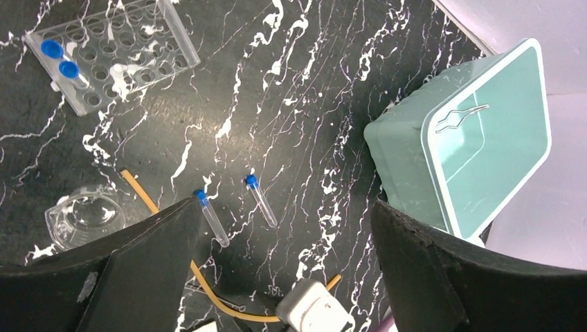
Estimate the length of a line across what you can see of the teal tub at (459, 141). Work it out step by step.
Actual span ≈ 29.7 cm
Edge pixels: (382, 182), (548, 120)
Span in pixels = √((548 - 382)² + (182 - 120)²) = 177 px
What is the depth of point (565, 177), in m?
0.681
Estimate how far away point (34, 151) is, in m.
0.293
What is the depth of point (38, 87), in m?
0.288
